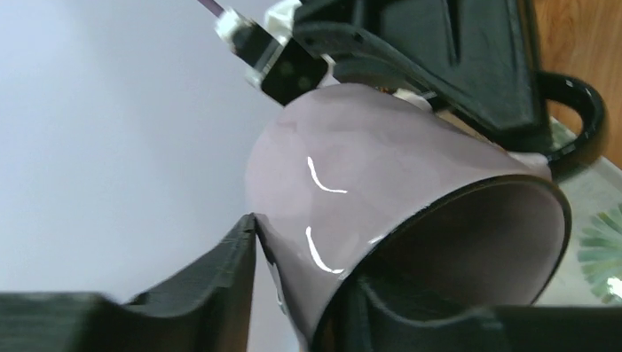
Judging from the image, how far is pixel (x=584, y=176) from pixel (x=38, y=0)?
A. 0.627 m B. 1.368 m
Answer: A.
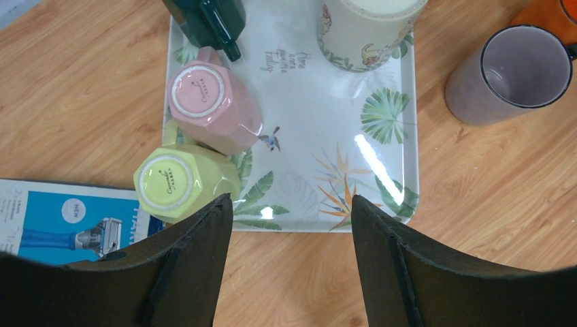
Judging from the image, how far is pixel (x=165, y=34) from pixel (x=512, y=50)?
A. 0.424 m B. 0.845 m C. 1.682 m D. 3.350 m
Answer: A.
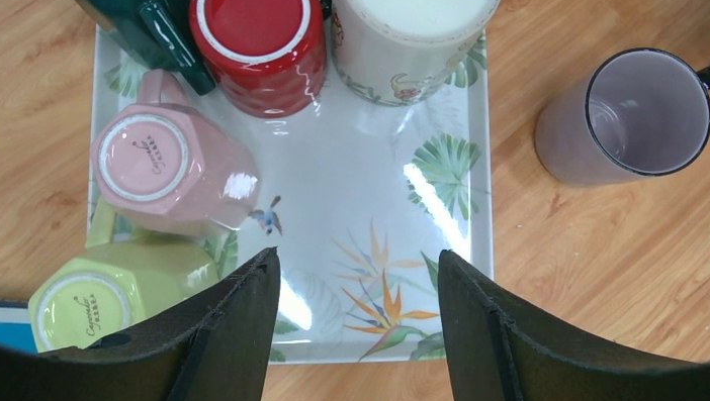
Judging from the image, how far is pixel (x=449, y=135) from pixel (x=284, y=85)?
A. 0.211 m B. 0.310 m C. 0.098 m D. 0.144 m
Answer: D.
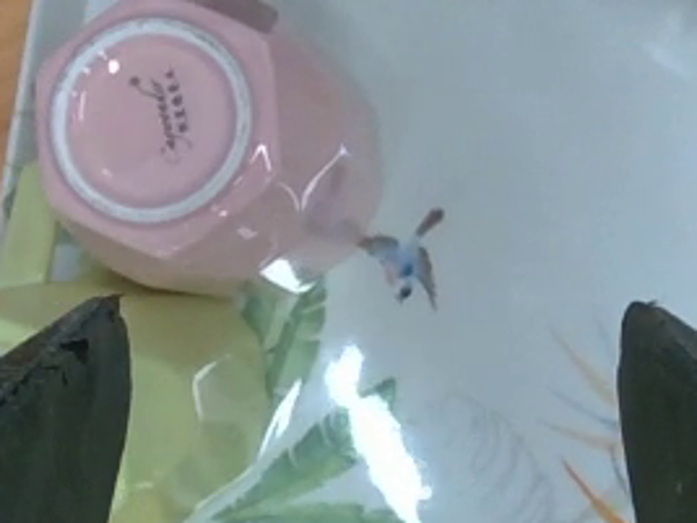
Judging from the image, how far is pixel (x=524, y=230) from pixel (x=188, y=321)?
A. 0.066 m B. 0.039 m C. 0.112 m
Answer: C.
